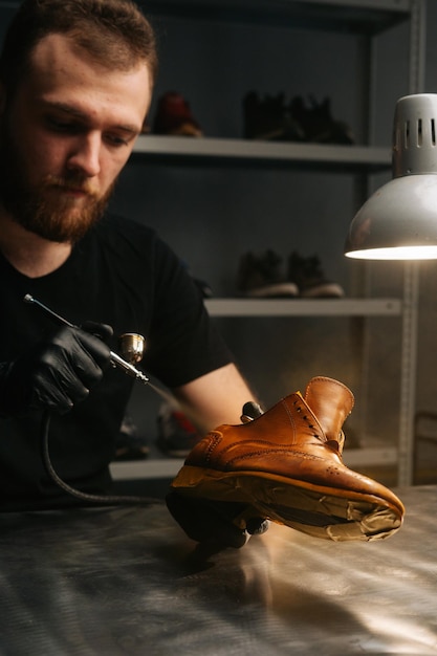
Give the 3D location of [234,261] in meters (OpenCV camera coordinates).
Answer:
(0.05, -0.22, 2.62)

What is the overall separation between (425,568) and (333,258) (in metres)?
1.98

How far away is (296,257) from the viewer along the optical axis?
7.95ft

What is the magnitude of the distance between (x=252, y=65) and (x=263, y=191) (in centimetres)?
41

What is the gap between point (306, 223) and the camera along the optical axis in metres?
2.68

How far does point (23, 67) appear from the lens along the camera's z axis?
128 centimetres

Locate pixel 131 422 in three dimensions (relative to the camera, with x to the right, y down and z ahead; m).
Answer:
(-0.24, 0.26, 2.19)

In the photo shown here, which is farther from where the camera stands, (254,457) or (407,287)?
(407,287)

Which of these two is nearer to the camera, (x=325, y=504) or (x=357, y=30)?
(x=325, y=504)

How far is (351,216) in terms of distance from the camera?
2715 mm

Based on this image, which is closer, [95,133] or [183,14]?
[95,133]

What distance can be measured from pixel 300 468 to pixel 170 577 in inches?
7.0

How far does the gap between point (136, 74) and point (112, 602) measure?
2.91 ft

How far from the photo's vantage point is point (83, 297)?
134 cm

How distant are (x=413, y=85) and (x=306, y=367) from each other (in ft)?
3.22

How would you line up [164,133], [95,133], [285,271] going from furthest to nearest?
1. [285,271]
2. [164,133]
3. [95,133]

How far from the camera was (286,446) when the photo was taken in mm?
740

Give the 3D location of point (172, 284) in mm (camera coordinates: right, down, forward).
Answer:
(-85, -80, 1456)

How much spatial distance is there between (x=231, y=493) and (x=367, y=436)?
1.87 meters

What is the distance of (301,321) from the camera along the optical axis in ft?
8.94

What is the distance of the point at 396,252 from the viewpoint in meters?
1.01

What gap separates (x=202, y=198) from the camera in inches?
102

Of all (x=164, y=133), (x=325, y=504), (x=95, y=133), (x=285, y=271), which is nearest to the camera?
(x=325, y=504)
